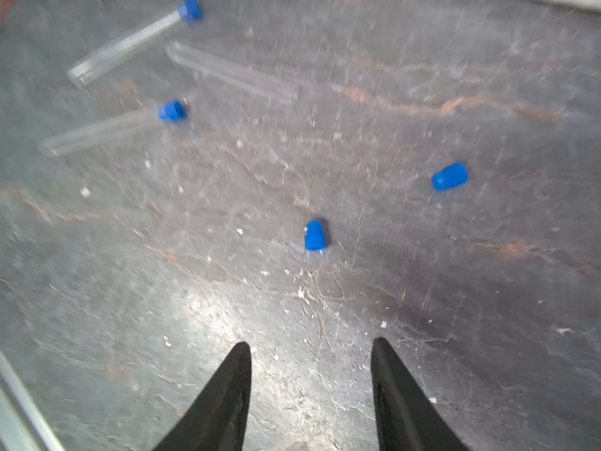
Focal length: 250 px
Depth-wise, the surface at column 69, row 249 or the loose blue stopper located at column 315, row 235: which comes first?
Between the loose blue stopper located at column 315, row 235 and the surface at column 69, row 249, the nearer to the camera turns out to be the loose blue stopper located at column 315, row 235.

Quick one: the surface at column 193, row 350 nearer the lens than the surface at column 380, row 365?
no

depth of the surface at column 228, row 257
The surface at column 228, row 257 lies at roughly 21.8 centimetres from the camera.

